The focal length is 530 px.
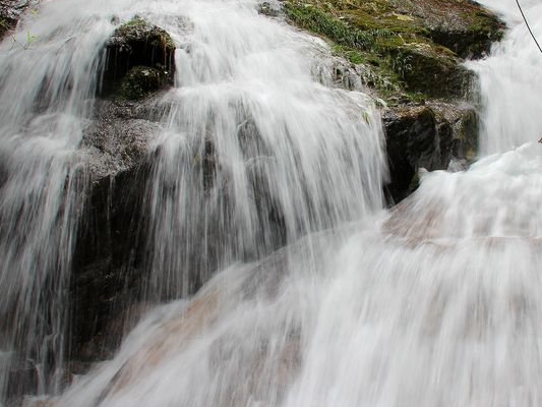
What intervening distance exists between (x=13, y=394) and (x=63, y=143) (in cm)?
163

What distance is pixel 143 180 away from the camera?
12.3 ft

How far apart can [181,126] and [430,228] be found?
194 centimetres

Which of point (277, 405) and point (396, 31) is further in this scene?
point (396, 31)

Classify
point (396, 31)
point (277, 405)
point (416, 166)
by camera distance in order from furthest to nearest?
point (396, 31), point (416, 166), point (277, 405)

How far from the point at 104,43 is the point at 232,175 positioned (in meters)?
1.63

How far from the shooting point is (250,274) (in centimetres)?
373

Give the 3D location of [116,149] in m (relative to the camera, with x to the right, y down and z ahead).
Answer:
(-1.07, -0.39, 3.83)

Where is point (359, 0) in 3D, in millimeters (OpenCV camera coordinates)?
(1023, -2346, 5941)

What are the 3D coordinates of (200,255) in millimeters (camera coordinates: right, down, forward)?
(-471, 351, 3777)

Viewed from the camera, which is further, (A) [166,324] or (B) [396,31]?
(B) [396,31]

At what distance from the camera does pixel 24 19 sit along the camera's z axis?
5.34m

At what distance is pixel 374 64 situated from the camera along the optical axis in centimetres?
495

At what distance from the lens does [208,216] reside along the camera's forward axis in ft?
12.5

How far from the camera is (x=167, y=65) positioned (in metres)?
4.49

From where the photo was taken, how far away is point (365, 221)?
3965 mm

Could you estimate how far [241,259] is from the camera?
384cm

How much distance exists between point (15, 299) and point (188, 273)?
1074mm

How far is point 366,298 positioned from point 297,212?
38.3 inches

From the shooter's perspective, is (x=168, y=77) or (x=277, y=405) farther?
(x=168, y=77)

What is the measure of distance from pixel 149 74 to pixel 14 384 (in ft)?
7.75

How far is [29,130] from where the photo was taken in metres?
4.16

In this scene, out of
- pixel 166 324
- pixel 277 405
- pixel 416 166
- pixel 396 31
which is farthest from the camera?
pixel 396 31
